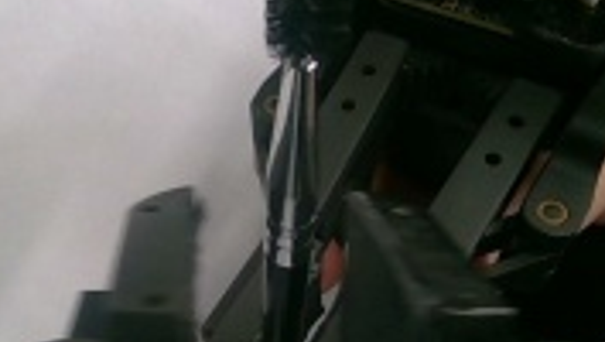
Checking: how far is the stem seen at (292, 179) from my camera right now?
101mm
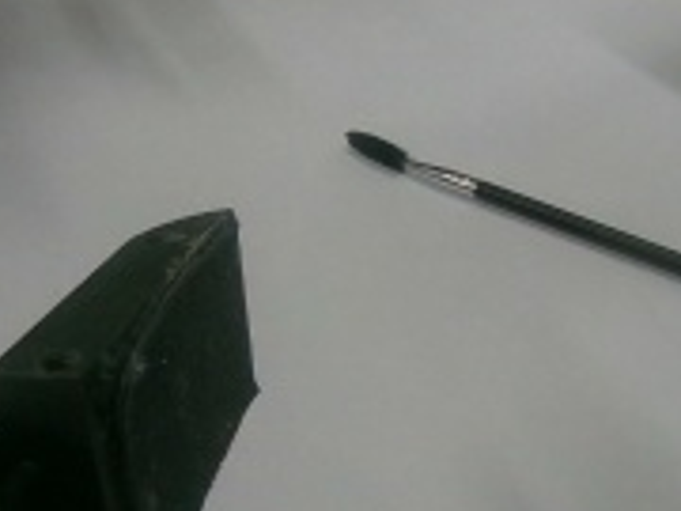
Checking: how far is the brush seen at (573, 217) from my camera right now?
235mm
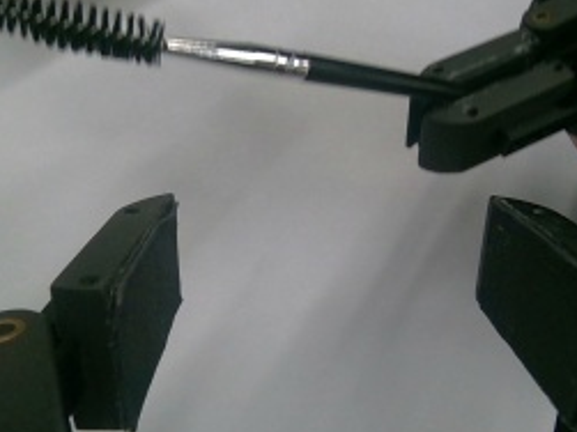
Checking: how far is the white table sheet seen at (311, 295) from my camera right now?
205mm
